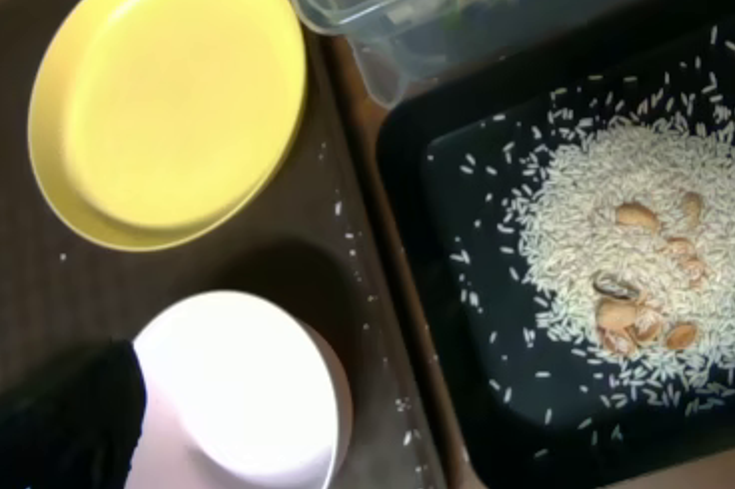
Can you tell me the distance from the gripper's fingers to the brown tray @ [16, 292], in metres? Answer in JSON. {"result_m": 0.396}
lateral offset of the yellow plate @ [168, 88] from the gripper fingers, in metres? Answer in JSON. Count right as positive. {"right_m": -0.174}
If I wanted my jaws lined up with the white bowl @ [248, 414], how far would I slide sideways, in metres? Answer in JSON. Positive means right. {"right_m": -0.107}
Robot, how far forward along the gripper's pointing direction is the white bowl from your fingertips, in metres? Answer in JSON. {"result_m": 0.176}
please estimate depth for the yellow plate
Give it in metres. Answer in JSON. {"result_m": 0.391}
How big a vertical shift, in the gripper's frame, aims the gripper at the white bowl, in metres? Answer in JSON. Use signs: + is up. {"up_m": -0.185}
